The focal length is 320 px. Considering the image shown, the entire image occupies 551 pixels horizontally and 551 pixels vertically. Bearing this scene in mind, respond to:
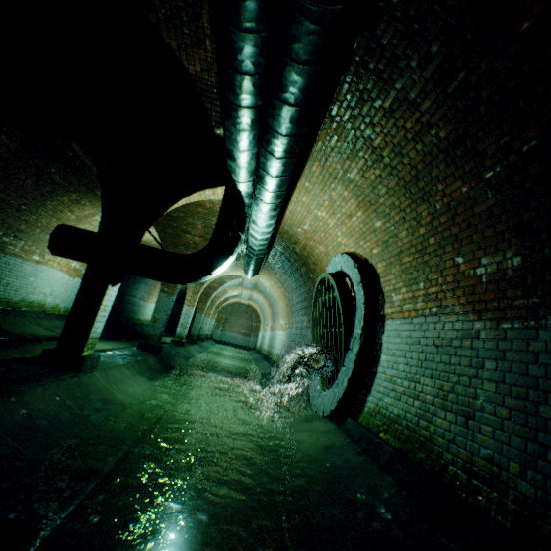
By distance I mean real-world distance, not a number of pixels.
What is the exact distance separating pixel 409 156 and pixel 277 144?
5.61ft

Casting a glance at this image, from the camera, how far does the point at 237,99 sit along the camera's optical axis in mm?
3675

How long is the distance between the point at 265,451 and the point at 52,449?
2.61 meters

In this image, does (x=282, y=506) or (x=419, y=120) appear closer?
(x=282, y=506)

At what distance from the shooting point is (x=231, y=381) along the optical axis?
445 inches

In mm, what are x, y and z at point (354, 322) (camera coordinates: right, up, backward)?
(1433, -832, -5659)

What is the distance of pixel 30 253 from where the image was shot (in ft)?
35.5

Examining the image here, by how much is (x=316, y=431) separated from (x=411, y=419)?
7.59 feet

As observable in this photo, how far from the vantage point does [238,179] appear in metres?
5.63

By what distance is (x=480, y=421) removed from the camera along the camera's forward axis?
9.23 ft

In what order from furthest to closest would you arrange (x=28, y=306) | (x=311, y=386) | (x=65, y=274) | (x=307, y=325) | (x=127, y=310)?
(x=127, y=310) → (x=65, y=274) → (x=28, y=306) → (x=307, y=325) → (x=311, y=386)

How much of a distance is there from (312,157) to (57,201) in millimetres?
8997

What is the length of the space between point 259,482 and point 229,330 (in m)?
31.7

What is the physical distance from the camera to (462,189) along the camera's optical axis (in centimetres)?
337

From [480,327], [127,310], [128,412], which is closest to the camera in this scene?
[480,327]

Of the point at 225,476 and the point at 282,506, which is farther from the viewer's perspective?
the point at 225,476

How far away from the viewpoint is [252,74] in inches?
129

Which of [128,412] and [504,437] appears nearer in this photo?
[504,437]

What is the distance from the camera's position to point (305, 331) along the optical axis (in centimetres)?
1095

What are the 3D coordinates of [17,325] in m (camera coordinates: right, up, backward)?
(-8.17, -1.55, -10.47)

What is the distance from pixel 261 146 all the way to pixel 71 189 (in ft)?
27.7

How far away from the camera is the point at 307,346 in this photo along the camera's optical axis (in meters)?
10.2

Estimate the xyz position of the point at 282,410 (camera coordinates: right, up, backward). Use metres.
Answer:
(0.18, -3.09, -7.45)
